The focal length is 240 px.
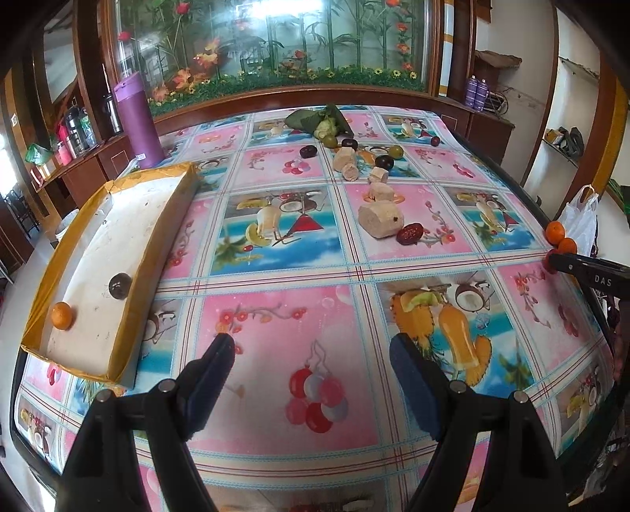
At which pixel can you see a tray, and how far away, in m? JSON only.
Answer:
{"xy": [118, 236], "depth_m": 0.252}

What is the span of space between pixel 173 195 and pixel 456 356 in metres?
0.309

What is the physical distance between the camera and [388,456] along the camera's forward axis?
111 mm

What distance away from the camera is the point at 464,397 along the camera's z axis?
0.202 ft

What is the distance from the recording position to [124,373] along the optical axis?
0.423 ft

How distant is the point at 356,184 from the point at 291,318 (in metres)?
0.197

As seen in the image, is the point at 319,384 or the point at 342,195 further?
the point at 342,195

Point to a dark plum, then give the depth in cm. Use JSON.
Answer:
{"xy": [120, 284], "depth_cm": 18.1}

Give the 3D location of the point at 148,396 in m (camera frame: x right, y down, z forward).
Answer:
(-0.055, 0.042, 0.059)

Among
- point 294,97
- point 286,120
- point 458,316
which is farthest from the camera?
point 294,97

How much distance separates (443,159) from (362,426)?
1.414 ft

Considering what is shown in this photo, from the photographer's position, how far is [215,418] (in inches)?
5.09

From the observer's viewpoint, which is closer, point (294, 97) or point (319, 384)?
point (319, 384)

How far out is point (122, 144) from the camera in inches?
37.10

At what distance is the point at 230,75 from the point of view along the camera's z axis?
92.0 cm

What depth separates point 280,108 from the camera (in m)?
1.043

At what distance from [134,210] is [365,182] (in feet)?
1.104

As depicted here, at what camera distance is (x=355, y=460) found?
0.111m

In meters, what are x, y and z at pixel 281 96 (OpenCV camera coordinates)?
(-0.149, -0.888, 0.986)
